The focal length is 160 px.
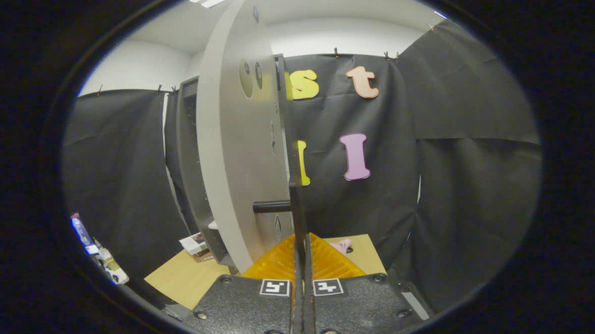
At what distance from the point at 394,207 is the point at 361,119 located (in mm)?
721

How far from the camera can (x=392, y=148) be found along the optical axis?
36.08 inches

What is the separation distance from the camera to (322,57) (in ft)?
2.840

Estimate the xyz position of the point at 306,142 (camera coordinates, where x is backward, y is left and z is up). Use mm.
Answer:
(-931, -49, 162)

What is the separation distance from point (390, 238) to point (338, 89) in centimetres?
127.5

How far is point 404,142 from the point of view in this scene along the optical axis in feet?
2.940

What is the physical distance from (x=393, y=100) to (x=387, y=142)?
0.347m

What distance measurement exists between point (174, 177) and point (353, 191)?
4.186 feet

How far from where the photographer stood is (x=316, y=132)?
3.031 ft

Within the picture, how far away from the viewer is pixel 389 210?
0.961 meters

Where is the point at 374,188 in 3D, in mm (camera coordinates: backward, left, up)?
(-958, -494, -161)

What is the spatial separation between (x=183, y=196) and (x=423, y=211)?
5.618ft

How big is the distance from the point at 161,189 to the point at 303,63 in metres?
1.445

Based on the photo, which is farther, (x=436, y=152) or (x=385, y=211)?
(x=385, y=211)

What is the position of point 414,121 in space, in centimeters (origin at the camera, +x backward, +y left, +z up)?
(-85.8, -80.8, 36.3)

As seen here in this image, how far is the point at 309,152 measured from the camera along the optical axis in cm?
93.9

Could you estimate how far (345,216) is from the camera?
3.263 ft

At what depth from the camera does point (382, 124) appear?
2.937 ft

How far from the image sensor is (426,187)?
0.809 metres
